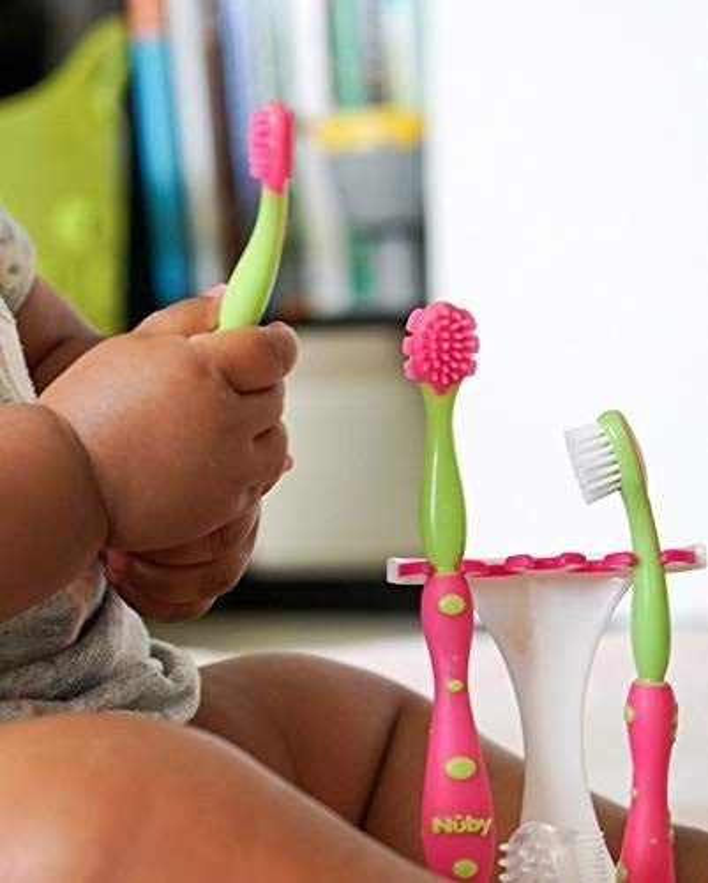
distance the green toothbrush handle at (645, 553) to the pink and green toothbrush at (267, 219): 11.6 cm
the green toothbrush handle at (645, 553) distance from lens: 61.7 cm
distance from camera to the pink and green toothbrush at (267, 219): 61.5 cm
